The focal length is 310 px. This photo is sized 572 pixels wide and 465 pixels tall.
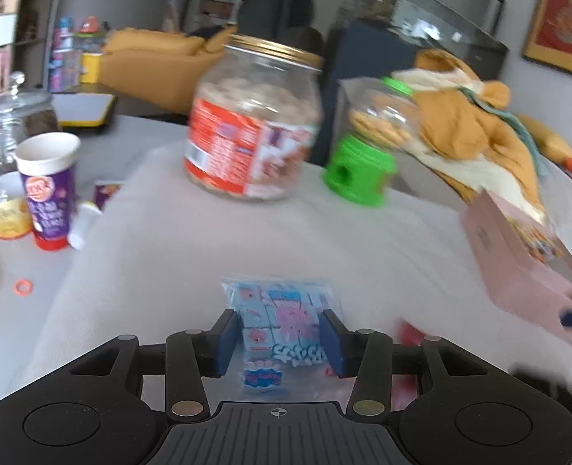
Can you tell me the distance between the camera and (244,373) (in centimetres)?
11.8

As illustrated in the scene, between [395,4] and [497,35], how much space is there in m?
0.80

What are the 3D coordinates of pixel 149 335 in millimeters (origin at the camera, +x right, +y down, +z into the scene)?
(-70, 53, 141)

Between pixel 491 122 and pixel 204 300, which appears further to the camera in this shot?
pixel 491 122

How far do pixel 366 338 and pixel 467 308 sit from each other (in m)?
0.21

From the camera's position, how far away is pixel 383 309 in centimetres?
21.3

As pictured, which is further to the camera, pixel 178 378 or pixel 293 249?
pixel 293 249

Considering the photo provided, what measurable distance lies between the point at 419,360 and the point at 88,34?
3.30 metres

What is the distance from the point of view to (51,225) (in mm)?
274

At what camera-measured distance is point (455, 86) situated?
3.243ft

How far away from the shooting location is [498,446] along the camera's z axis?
0.04m

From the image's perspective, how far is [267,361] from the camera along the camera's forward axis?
122 mm

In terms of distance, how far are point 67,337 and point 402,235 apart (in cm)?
31.3

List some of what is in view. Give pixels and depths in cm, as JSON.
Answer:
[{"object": "green snack dispenser", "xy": [363, 154], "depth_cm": 32.9}, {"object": "grey cloth", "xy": [178, 236], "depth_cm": 21.0}, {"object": "purple cup", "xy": [48, 186], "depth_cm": 24.7}, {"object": "red label", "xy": [254, 125], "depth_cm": 23.2}, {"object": "pink box", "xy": [523, 269], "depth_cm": 24.3}]

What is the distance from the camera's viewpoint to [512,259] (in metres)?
0.26

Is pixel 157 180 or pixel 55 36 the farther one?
pixel 55 36

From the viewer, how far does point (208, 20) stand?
12.213 ft

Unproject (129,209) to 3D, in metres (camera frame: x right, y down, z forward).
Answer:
(-0.120, -0.018, 0.216)
